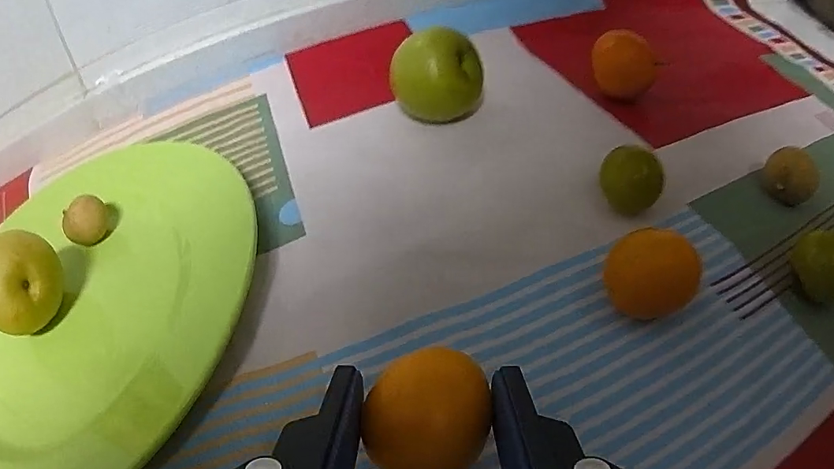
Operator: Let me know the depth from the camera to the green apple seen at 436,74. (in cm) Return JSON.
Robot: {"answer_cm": 22.4}
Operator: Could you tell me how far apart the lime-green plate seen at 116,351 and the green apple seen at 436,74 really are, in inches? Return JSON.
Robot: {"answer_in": 7.5}
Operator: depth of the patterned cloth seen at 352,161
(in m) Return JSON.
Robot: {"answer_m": 0.235}
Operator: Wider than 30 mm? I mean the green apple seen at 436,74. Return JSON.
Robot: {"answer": true}
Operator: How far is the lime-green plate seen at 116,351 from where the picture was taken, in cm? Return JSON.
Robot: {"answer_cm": 16.5}
